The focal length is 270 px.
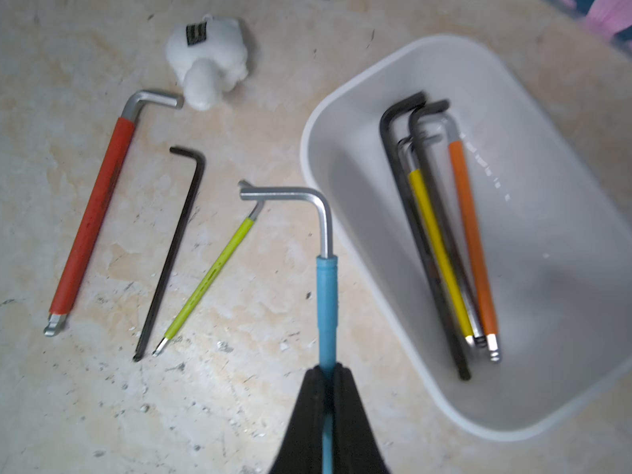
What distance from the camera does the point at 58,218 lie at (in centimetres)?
26.1

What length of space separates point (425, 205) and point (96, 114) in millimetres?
335

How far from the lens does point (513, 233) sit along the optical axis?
0.234 m

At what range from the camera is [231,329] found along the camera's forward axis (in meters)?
0.241

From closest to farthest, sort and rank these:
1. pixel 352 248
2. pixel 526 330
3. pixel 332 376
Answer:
pixel 332 376
pixel 352 248
pixel 526 330

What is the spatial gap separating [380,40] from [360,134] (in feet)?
0.322

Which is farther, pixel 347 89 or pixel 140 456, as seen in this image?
pixel 140 456

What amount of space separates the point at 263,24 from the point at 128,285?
27.6cm

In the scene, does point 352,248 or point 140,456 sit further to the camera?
point 140,456

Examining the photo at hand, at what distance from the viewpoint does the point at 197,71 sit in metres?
0.220

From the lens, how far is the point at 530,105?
190 millimetres

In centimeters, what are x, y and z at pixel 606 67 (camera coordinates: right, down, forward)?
(28.0, -15.3, 25.5)

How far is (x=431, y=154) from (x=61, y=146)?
364 mm

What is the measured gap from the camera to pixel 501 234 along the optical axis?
235mm

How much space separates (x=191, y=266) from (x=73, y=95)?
0.214 m

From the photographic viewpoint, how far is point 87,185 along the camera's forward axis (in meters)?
0.263

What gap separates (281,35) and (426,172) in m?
0.195

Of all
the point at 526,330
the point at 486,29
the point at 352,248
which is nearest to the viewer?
the point at 352,248

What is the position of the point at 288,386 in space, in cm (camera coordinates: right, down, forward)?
(-2.4, 11.9, 23.3)

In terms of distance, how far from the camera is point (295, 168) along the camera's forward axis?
256mm

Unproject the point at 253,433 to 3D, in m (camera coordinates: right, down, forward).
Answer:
(-0.053, 0.155, 0.230)

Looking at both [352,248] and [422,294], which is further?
[422,294]

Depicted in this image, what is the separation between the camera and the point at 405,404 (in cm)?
22.7
